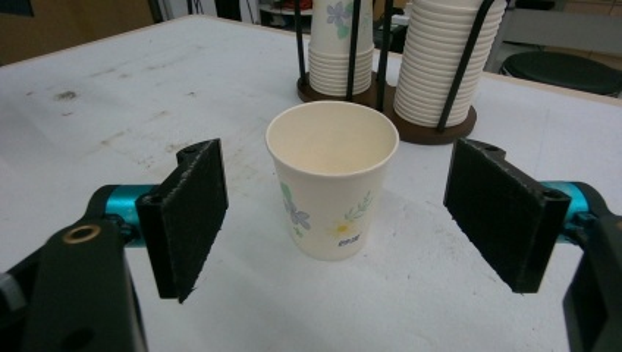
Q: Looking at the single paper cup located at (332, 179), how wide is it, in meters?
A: Around 0.059m
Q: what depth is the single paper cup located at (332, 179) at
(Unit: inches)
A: Around 5.8in
